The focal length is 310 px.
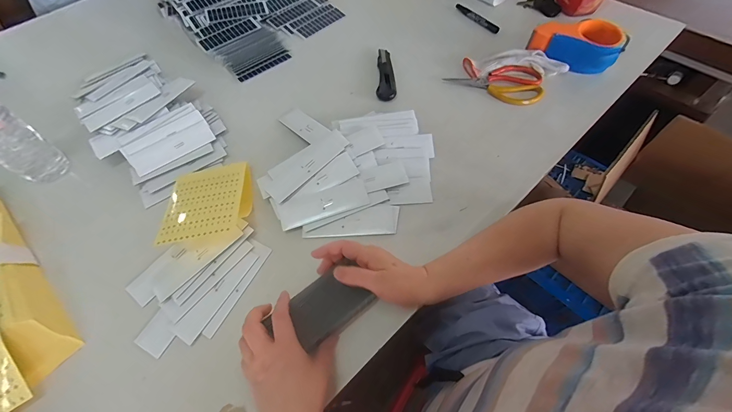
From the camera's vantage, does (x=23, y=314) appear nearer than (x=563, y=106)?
Yes

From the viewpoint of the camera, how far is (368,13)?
75.0 centimetres

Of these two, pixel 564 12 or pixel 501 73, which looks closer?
pixel 501 73

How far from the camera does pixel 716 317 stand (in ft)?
0.66

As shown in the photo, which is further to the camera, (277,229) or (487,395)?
(277,229)

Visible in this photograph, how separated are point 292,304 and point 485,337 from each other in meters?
0.35

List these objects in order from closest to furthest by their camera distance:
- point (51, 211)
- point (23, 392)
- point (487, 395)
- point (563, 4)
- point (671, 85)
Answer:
point (487, 395), point (23, 392), point (51, 211), point (563, 4), point (671, 85)

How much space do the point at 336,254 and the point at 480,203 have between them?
0.25 metres

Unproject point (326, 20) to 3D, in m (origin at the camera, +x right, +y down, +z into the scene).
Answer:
(-0.094, -0.444, 0.755)

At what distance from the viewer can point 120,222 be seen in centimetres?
56.8

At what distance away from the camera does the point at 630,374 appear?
8.63 inches

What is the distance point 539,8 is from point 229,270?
0.85 m

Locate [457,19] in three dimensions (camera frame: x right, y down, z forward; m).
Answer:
(0.210, -0.429, 0.723)

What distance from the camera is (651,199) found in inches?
29.56

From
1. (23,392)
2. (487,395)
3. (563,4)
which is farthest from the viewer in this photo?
(563,4)

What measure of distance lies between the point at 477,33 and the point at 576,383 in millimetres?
698

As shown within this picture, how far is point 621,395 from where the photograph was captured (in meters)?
0.21

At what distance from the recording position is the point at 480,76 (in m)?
0.61

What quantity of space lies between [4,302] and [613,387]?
0.65 m

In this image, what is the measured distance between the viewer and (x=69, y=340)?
40.5 cm

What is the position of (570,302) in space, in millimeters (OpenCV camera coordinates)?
(496, 233, 763)

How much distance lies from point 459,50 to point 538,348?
61.2 centimetres

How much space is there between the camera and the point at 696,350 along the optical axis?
19.8cm
